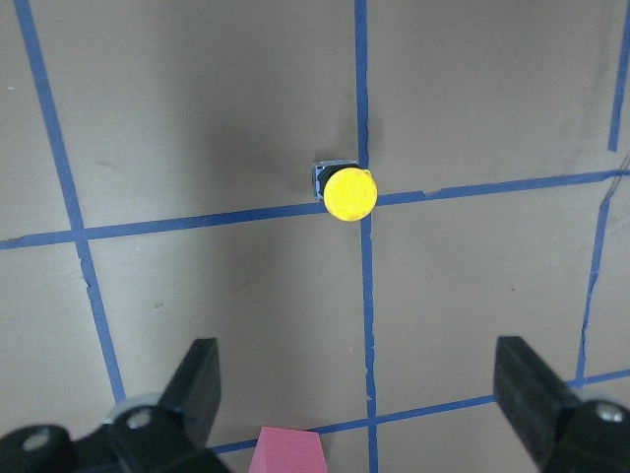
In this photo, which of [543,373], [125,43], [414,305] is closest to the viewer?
[543,373]

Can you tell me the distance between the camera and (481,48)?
38.2 cm

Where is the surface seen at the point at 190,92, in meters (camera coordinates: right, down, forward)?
(-0.102, -0.109, 0.353)

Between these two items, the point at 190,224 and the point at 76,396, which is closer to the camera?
the point at 190,224

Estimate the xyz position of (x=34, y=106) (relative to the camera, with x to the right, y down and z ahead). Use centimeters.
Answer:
(-21.2, -9.4, 33.7)

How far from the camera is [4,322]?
385mm

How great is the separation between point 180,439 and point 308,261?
32.4cm

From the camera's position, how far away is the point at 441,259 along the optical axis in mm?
439

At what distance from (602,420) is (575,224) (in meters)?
0.41

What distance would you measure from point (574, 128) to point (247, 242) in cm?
31.4

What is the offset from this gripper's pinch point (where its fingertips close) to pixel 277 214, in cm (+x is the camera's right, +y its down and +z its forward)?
(-5.1, -5.6, 23.7)

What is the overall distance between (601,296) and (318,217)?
32.3 centimetres

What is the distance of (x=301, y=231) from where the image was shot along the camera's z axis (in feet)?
1.33

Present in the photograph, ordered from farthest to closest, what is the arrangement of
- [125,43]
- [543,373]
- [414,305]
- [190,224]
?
[414,305]
[190,224]
[125,43]
[543,373]

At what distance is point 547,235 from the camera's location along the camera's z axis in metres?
0.45

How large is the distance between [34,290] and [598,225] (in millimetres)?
523

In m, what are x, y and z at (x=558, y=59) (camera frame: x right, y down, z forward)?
(0.204, -0.152, 0.397)

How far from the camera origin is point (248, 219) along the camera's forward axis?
39.3cm

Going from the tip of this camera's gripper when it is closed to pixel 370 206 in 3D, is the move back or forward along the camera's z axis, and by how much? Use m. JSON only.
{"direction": "forward", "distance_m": 0.169}

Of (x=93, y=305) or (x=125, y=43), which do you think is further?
(x=93, y=305)

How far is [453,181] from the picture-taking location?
0.42 metres

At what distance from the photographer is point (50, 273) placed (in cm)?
37.8

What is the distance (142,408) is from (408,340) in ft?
1.27

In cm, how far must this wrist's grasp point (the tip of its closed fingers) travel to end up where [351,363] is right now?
31.2

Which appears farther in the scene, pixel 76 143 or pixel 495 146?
pixel 495 146

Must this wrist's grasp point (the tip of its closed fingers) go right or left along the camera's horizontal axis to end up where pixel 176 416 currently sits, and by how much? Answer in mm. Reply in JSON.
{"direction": "left", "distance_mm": 46}

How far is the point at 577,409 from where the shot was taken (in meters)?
0.10
